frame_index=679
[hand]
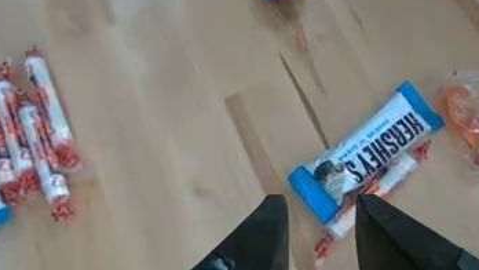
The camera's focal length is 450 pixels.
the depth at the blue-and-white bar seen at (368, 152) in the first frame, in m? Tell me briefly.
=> Maybe 0.245 m.
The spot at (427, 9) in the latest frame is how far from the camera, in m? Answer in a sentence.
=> The camera is 0.278 m from the spot at (427, 9) in the latest frame.
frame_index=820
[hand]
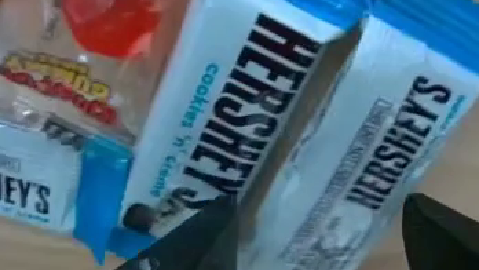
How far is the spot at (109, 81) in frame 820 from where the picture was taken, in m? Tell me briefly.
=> Estimated at 0.105 m.
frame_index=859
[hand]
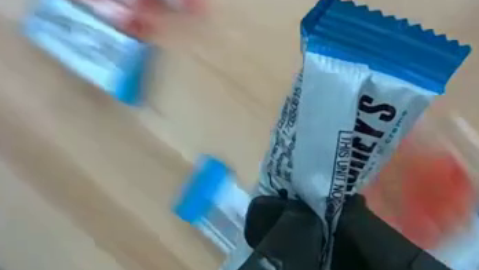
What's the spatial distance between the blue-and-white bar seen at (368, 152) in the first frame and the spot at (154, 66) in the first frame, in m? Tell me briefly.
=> 0.144 m
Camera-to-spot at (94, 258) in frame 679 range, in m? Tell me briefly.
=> Roughly 0.262 m.
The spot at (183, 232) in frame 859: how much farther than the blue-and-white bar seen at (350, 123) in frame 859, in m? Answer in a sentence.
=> The spot at (183, 232) in frame 859 sits 0.139 m further back.
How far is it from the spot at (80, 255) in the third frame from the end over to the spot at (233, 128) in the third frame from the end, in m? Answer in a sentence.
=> I get 0.113 m.
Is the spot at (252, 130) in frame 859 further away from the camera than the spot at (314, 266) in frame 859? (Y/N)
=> Y
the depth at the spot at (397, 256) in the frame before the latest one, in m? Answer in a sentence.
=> I'd say 0.119 m.
